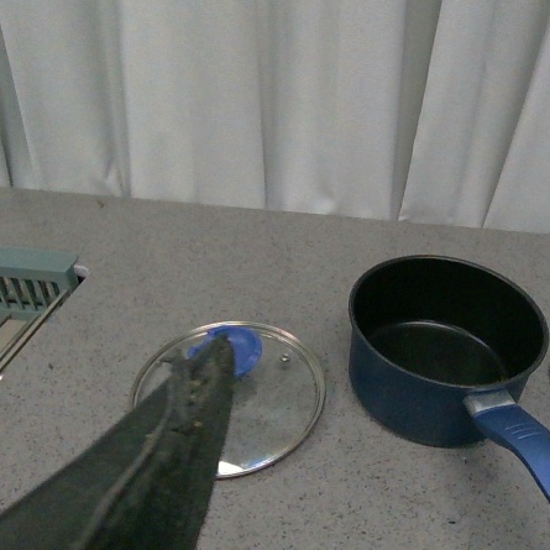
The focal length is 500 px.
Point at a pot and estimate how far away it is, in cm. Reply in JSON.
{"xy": [450, 340], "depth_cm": 51.1}
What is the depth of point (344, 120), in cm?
64.4
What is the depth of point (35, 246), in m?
0.623
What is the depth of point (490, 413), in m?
0.339
